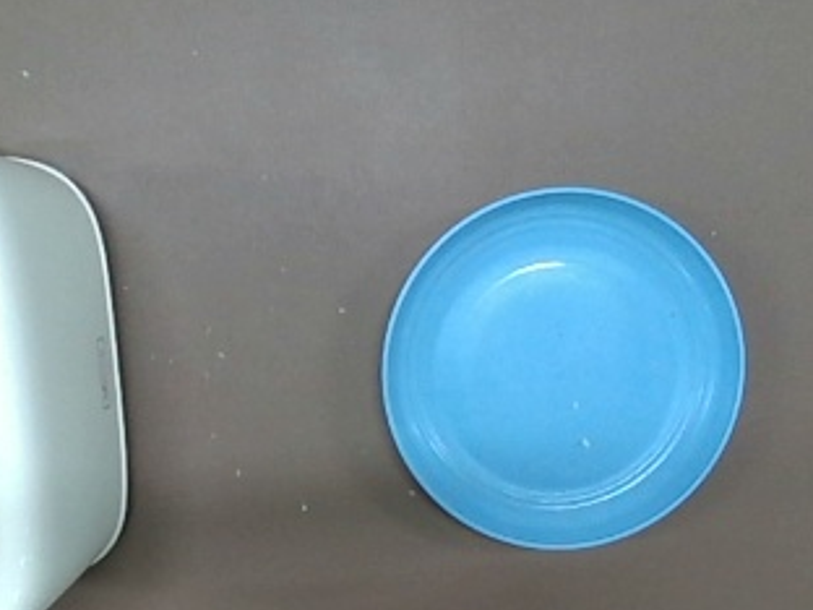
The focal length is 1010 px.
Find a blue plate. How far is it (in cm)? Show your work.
Position in the image: (561, 374)
Endpoints: (564, 188), (564, 548)
Apparent size = 548 - 188 = 360 px
Real size ≈ 19.8 cm
Depth = focal length * real size / apparent size = 1010 * 19.8 / 360 = 55.5 cm
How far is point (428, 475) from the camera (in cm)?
55.9
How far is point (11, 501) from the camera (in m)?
0.420
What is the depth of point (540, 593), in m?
0.589
